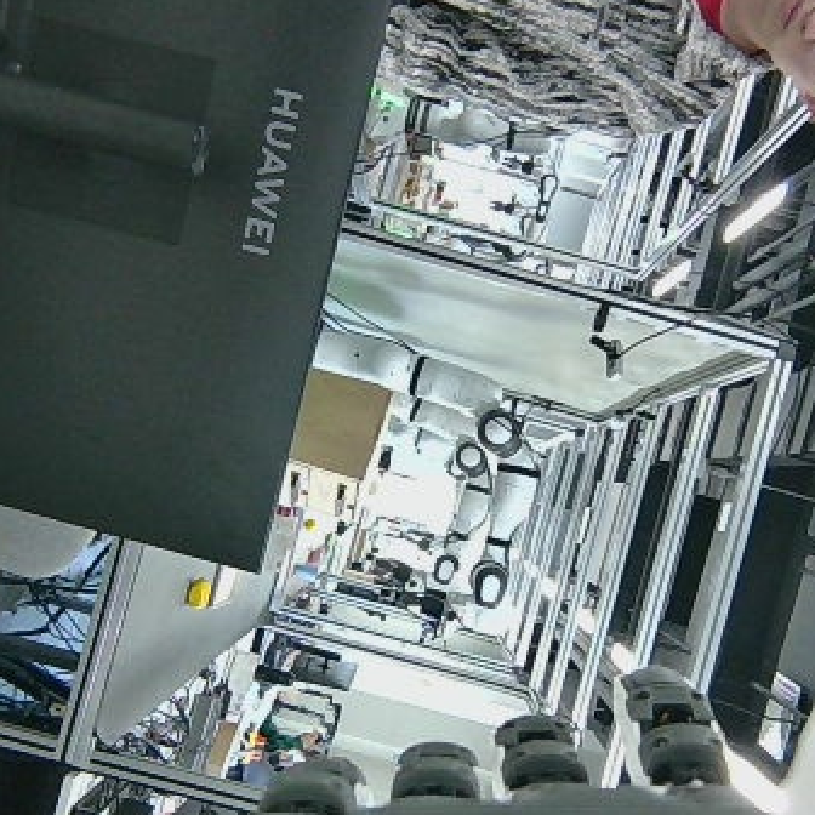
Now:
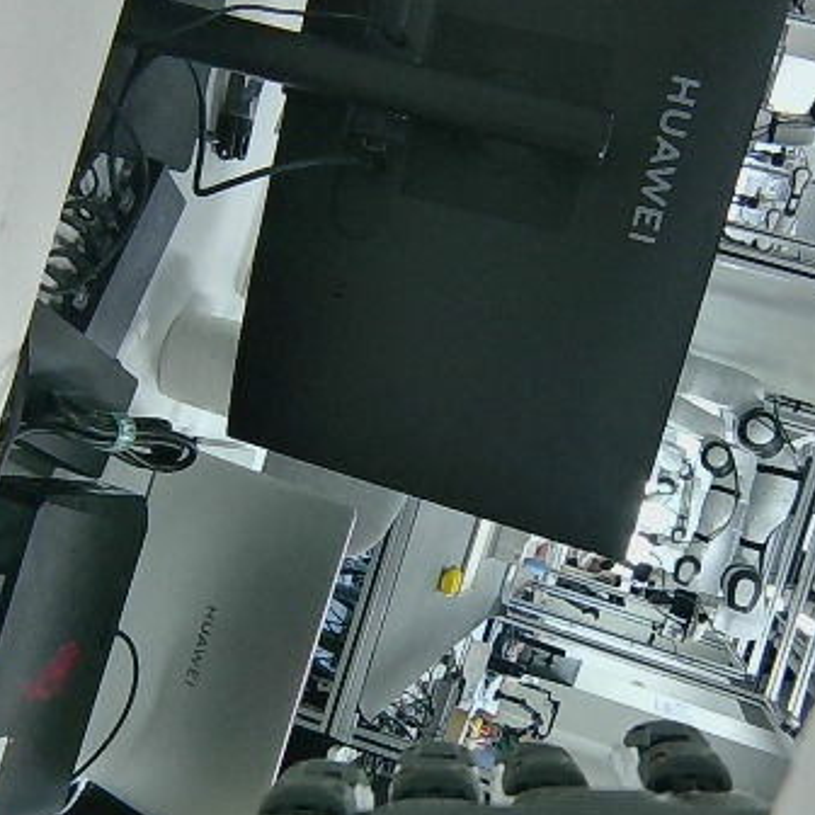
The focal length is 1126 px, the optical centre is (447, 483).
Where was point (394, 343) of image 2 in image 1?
[10, 358]
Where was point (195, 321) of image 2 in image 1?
out of view
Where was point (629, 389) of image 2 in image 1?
[252, 401]
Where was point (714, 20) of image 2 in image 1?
[313, 34]
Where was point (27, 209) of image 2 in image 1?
out of view
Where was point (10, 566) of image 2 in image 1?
out of view
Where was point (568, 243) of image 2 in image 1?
[182, 255]
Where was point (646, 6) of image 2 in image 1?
[246, 18]
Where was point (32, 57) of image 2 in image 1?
out of view
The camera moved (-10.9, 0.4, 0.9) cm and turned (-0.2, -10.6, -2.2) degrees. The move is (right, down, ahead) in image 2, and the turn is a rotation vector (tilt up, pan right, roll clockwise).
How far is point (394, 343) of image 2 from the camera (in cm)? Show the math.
In image 1: (10, 358)
Lens distortion: small
With the camera's turn undone = (10, 358) rotated by (0.2, 10.6, 2.2) degrees = (241, 349)
Disparity in x = 241 - 394 = -153 px
Pixels from centre = 241 - 447 = -206 px
Depth = (focal length · move right - pixels from centre · move ahead) / disparity = (1126 · (-10.9) - (-206) · 0.9) / (-153) = (-12273.4 - (-185.4)) / (-153) = -12088 / (-153) = 79.0 cm
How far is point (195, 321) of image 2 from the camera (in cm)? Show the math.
In image 1: out of view, so can't triangulate
Estimated depth ≈ 96.7 cm
